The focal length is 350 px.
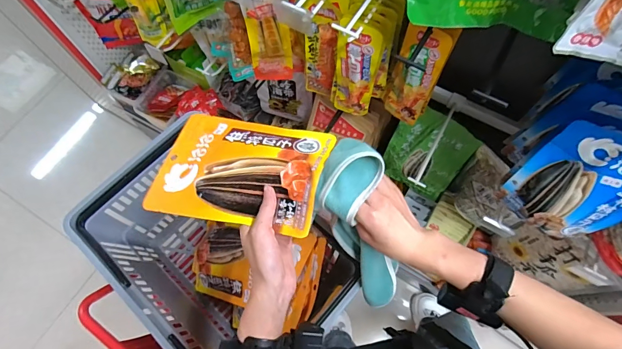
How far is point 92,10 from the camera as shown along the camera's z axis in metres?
1.146

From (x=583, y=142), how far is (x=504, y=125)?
287 mm

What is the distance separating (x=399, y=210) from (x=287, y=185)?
130 millimetres

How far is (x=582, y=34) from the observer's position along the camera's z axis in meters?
0.318

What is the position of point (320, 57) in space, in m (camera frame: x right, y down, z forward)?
(0.017, -0.215, 0.644)

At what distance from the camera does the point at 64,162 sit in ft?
5.889

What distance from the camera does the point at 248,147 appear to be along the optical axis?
1.462 ft

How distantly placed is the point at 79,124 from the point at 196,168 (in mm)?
1835

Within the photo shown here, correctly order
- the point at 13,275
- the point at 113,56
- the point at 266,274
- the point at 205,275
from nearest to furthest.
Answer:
the point at 266,274 → the point at 205,275 → the point at 113,56 → the point at 13,275

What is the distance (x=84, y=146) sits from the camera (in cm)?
184.1

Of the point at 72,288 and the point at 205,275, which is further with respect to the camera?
the point at 72,288

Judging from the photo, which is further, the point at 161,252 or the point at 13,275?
the point at 13,275

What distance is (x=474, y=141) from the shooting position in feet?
2.619

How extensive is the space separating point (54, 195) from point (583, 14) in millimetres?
2121

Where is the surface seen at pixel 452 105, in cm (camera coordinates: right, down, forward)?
(31.8, -15.4, 78.8)

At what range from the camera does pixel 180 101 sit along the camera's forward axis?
125.7cm

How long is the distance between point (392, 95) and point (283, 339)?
0.472 m

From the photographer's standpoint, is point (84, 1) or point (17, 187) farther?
point (17, 187)

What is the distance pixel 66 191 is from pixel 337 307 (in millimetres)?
1829

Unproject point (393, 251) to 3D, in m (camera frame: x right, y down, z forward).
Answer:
(0.093, 0.087, 0.396)

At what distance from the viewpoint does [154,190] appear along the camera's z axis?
436 millimetres

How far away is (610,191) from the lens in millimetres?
468

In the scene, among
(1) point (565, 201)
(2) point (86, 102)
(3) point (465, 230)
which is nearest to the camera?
(1) point (565, 201)
